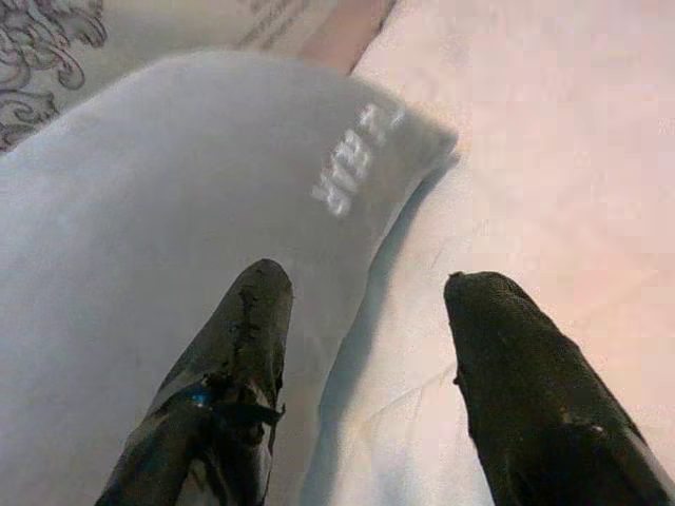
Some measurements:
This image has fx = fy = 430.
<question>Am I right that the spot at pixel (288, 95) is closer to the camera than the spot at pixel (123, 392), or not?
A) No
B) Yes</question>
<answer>A</answer>
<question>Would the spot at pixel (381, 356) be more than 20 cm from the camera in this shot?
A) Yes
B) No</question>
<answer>A</answer>
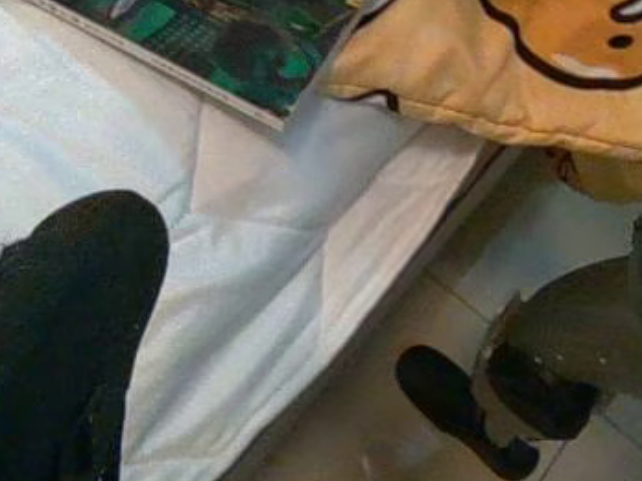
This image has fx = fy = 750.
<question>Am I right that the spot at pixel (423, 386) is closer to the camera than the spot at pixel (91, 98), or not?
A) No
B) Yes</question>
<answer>A</answer>
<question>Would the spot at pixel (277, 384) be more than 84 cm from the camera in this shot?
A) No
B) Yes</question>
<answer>A</answer>
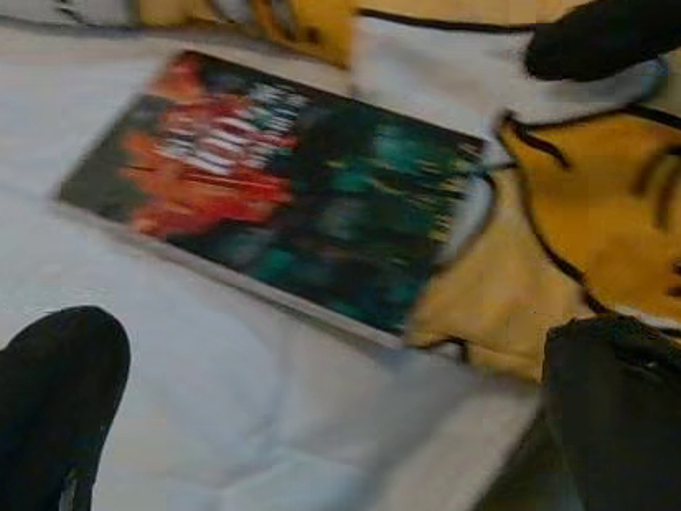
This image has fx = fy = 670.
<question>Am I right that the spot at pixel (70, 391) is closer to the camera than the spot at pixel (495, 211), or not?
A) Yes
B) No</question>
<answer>A</answer>
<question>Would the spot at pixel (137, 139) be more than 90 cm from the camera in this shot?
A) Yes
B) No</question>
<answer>B</answer>
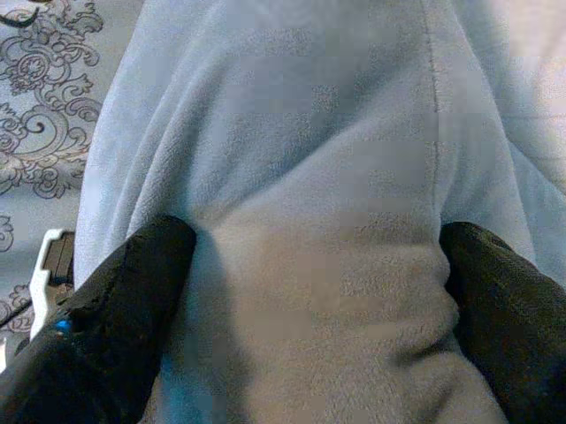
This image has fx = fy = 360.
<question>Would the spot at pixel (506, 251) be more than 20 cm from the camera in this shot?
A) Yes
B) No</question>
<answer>B</answer>
